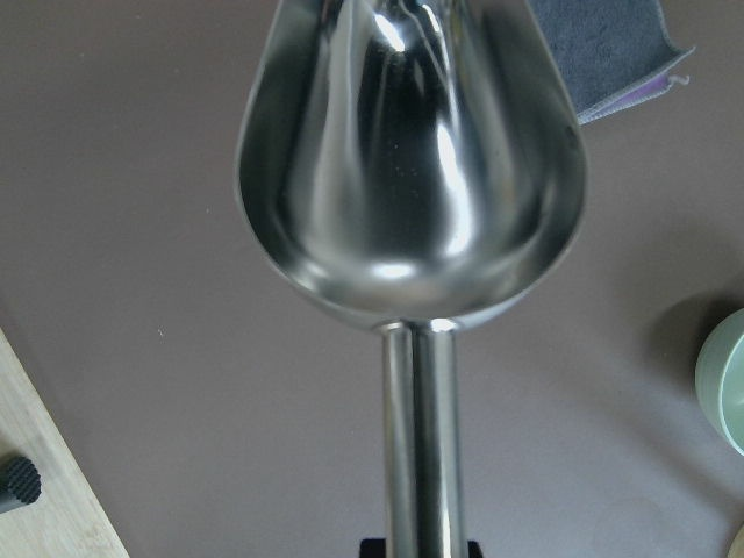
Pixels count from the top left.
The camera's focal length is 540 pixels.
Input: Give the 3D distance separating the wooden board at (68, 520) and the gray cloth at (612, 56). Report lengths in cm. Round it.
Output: ~51 cm
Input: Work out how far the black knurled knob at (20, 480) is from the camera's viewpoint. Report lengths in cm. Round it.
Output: The camera is 34 cm from the black knurled knob at (20, 480).
